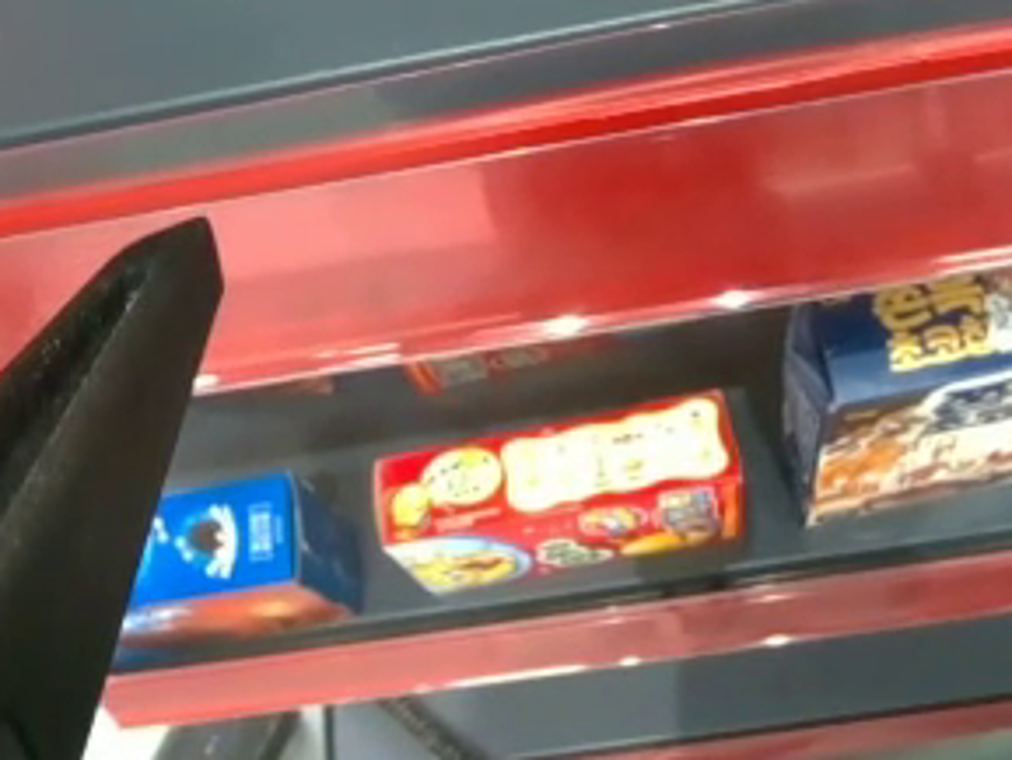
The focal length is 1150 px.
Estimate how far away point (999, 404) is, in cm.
41.2
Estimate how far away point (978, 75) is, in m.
0.16
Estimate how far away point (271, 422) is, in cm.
54.9
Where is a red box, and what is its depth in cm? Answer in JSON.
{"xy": [576, 495], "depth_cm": 44.8}
